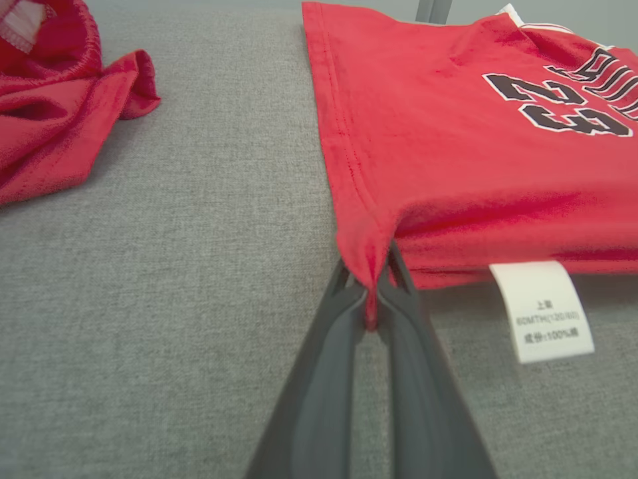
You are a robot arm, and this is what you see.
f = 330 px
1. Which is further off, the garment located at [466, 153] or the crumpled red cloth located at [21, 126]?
The garment
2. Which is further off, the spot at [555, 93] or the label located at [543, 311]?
The spot at [555, 93]
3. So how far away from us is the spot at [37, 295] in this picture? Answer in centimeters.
13.4 centimeters
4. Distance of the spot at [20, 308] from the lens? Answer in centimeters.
13.1 centimeters
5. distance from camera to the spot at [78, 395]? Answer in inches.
4.6 inches
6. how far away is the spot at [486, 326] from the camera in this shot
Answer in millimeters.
131 millimeters
